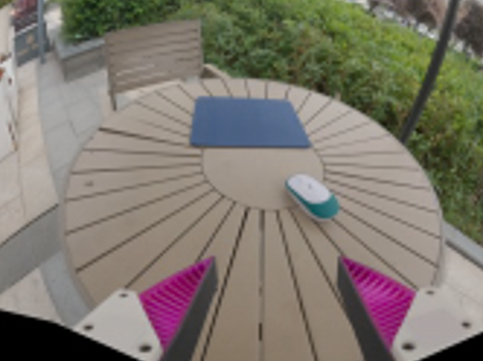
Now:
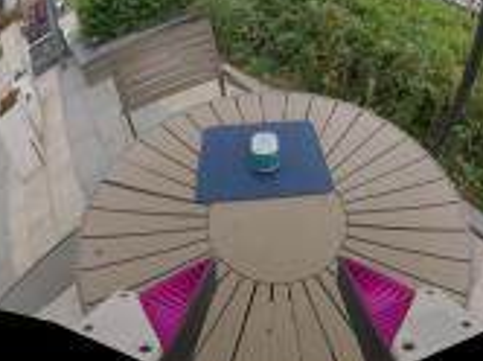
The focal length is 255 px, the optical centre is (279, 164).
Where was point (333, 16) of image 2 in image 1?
[306, 35]
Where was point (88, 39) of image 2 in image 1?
[71, 34]
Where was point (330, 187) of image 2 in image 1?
[308, 145]
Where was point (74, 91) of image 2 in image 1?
[50, 85]
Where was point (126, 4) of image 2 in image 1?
[112, 5]
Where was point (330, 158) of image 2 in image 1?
[307, 126]
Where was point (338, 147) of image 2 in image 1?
[314, 119]
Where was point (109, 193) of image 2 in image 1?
[105, 138]
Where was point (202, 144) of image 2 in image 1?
[194, 107]
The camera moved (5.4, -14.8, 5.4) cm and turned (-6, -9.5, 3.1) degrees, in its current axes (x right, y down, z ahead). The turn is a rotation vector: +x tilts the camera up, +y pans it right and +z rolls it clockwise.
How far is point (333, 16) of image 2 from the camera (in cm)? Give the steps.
Match in image 1: (306, 35)
Lens distortion: too large to triangulate
Estimated depth ≈ 174.0 cm
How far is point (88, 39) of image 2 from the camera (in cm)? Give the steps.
Match in image 1: (71, 34)
Lens distortion: too large to triangulate
Estimated depth ≈ 213.2 cm
